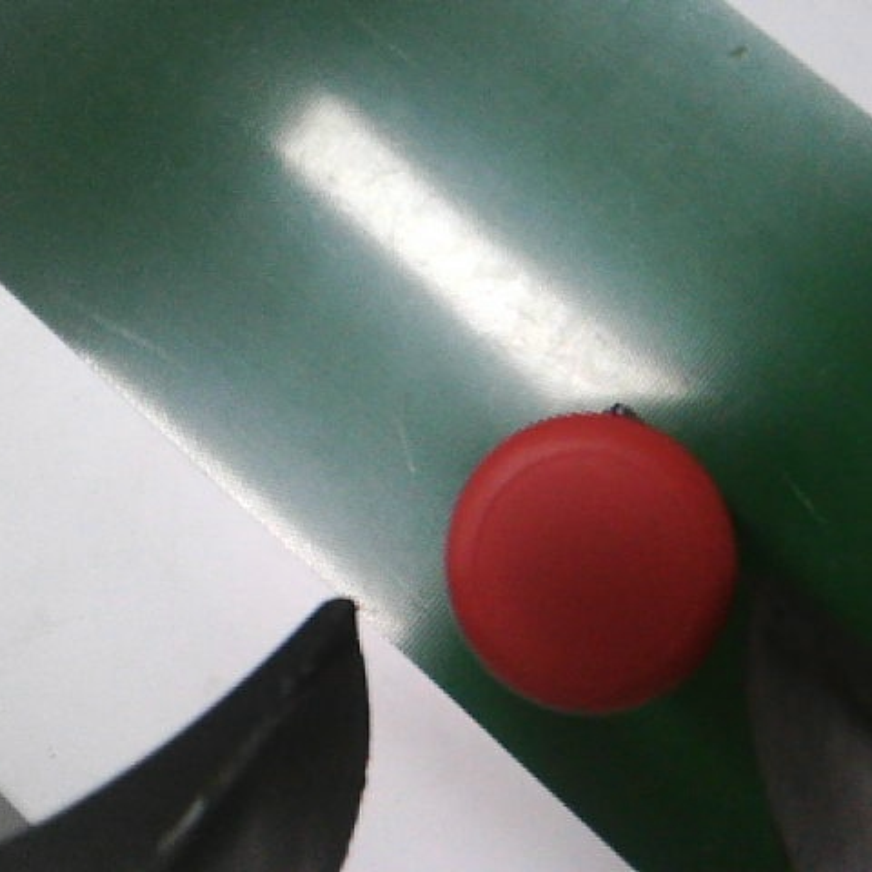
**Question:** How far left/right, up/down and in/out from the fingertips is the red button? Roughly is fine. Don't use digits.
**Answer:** Right by four millimetres, up by six millimetres, forward by fifteen millimetres

